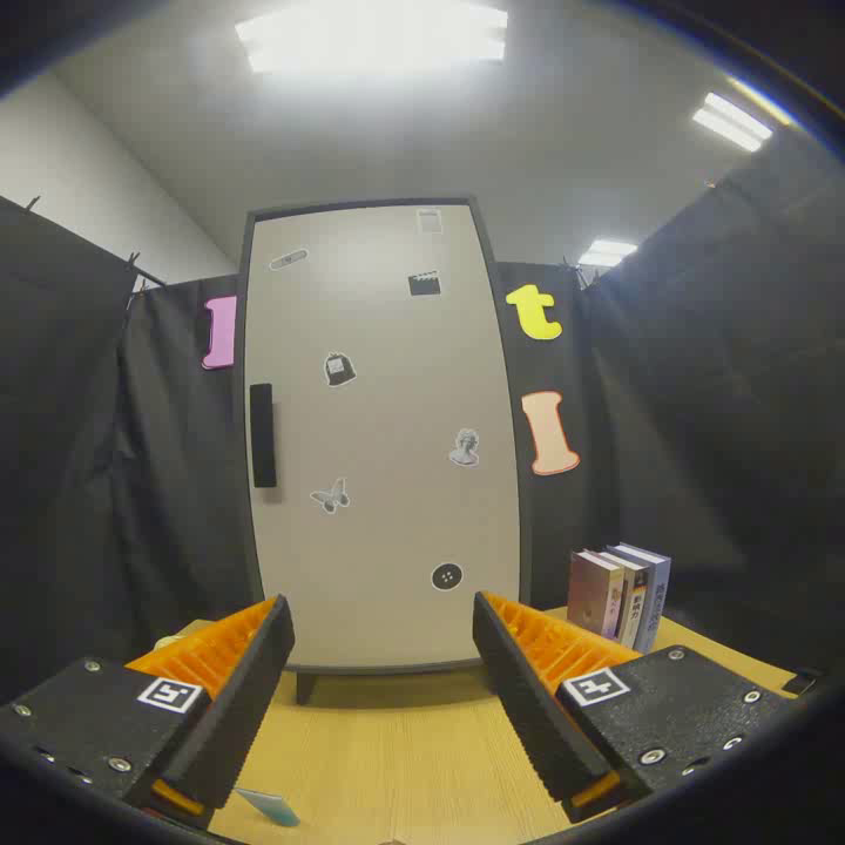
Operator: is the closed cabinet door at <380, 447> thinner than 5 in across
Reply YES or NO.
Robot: NO
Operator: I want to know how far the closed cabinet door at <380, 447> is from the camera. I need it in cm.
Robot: 46.6 cm
